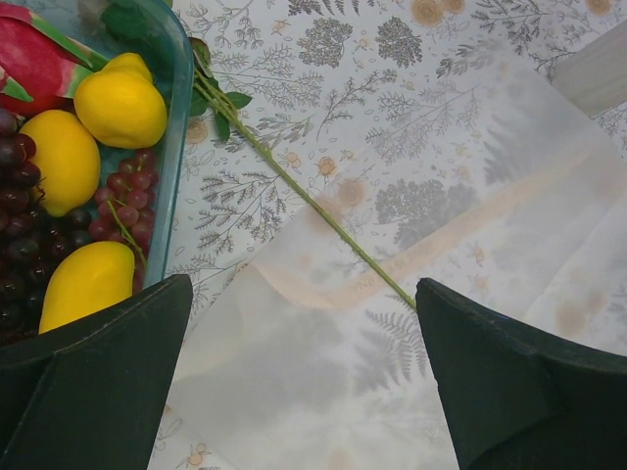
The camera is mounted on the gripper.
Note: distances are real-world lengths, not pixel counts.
How far is pixel x=245, y=406 to pixel x=226, y=446? -> 4.0 cm.
How far is pixel x=562, y=438 to pixel x=496, y=449? -> 2.5 cm.
How far is pixel x=307, y=133 to pixel x=206, y=283? -> 19.0 cm.
